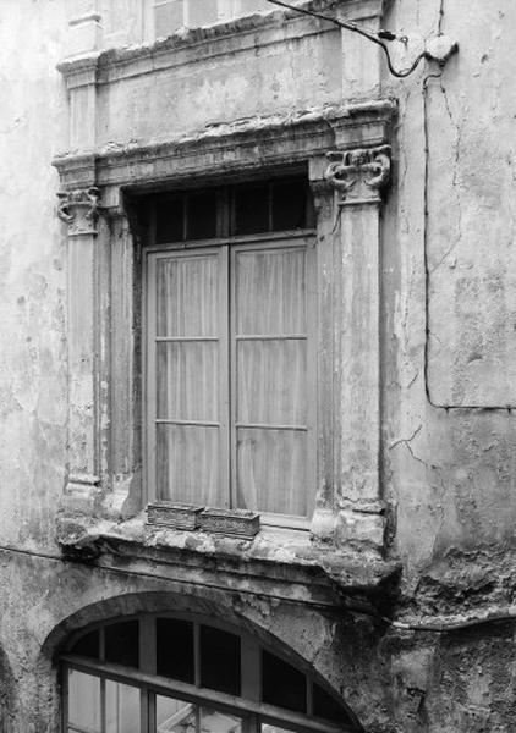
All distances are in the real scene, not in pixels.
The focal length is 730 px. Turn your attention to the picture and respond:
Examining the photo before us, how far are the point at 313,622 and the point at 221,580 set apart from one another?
604mm

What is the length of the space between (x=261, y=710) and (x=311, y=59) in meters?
3.83

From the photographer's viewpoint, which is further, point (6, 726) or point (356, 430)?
point (6, 726)

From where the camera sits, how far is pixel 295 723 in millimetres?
4277

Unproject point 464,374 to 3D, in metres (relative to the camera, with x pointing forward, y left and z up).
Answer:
(3.69, -1.05, -0.04)

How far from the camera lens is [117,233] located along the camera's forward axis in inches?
188

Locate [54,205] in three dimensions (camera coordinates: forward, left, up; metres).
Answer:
(4.93, 1.38, 1.09)

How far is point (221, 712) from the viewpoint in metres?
4.59

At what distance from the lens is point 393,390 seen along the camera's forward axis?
3.87 meters

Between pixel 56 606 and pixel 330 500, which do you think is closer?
pixel 330 500

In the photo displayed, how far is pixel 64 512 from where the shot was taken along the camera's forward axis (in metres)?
4.82

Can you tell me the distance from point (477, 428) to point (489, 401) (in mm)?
149

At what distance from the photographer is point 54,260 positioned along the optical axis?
495 centimetres

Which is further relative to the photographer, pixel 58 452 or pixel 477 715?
pixel 58 452

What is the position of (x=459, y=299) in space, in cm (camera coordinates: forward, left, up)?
(369, -102, 34)

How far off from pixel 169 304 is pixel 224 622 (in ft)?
6.72

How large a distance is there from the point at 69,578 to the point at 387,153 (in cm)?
336

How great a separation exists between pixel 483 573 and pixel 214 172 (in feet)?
8.82

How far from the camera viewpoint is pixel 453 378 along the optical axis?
146 inches

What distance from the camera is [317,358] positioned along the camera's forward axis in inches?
165

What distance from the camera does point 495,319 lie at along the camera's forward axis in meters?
3.62
